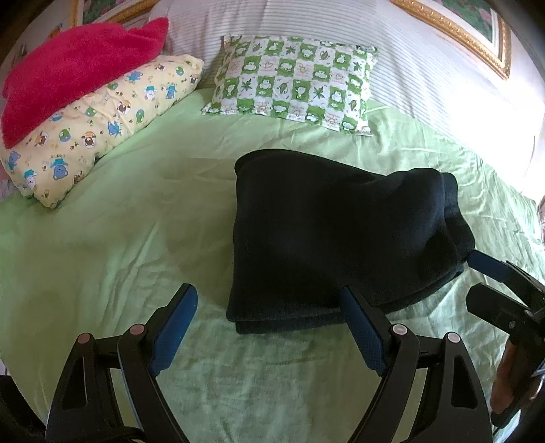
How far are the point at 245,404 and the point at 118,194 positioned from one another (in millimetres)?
290

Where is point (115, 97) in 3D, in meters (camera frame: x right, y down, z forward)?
(-0.305, -0.257, 0.268)

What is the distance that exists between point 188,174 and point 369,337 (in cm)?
27.8

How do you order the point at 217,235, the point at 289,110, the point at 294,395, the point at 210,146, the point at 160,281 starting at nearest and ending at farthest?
the point at 294,395 → the point at 160,281 → the point at 217,235 → the point at 210,146 → the point at 289,110

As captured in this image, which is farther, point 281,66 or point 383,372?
point 281,66

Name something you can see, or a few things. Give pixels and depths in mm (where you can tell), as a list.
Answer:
- green-and-white checked pillow (293, 82): 351 mm
- yellow cartoon-print pillow (99, 130)
- red fluffy blanket (78, 68)

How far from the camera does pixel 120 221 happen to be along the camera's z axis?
0.209 metres

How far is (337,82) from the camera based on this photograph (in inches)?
13.39

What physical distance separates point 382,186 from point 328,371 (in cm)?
17.3

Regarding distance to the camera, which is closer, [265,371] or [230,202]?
[265,371]

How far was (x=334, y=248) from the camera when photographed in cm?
16.2

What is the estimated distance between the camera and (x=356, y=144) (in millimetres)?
367

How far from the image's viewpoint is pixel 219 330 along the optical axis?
0.149 metres

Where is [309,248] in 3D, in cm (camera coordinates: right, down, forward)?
(3.2, 1.7, 16.5)

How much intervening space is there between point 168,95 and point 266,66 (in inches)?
9.15

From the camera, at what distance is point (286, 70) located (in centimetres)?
34.6

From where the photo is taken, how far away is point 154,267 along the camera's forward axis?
17.8cm

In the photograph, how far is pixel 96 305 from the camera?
141mm
